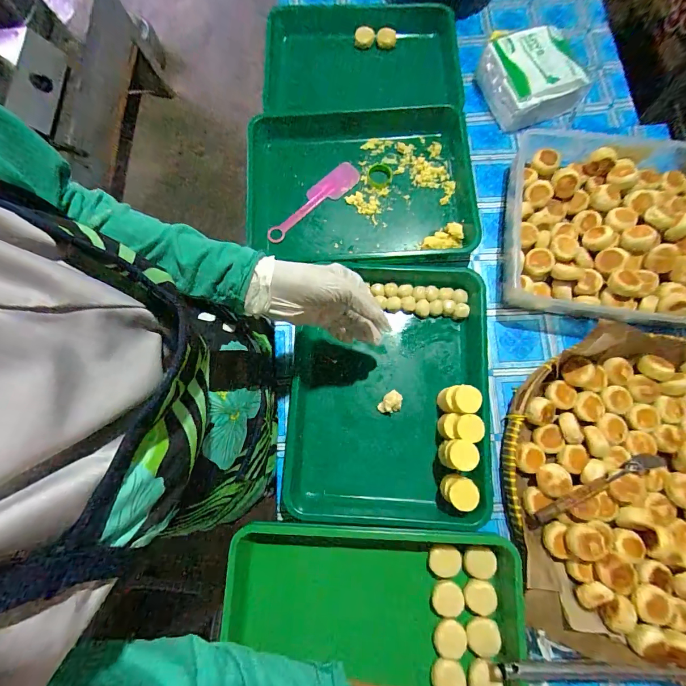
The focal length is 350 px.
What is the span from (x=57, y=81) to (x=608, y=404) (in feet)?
5.185

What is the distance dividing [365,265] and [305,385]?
201mm

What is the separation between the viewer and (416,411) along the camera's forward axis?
52.1 centimetres

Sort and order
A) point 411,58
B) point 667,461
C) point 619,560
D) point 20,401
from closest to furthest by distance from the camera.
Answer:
point 20,401
point 619,560
point 667,461
point 411,58

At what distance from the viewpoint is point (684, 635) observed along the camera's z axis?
418mm

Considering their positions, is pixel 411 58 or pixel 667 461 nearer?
pixel 667 461

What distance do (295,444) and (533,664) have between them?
0.371 meters

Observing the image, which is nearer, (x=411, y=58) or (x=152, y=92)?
(x=411, y=58)

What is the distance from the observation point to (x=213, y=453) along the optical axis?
0.326 metres

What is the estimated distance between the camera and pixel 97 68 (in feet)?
4.153

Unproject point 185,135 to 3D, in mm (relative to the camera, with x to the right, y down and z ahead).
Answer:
(-701, -923, 1552)

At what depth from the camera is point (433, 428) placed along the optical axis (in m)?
0.512

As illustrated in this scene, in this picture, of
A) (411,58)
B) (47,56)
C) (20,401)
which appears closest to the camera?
(20,401)

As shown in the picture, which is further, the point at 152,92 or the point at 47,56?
the point at 152,92

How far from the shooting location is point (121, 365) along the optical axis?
0.622 feet

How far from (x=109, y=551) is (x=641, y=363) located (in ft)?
2.113

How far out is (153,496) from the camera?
195 mm

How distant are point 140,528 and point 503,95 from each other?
2.505ft

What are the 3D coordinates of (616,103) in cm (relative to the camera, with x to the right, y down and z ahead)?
(50.5, -44.2, 64.3)

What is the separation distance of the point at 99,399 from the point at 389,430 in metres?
0.408

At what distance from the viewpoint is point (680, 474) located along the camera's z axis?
46.0 cm

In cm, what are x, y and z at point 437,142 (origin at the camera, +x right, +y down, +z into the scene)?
(16.2, -34.3, 59.7)

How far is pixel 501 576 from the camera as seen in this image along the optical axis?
17.03 inches
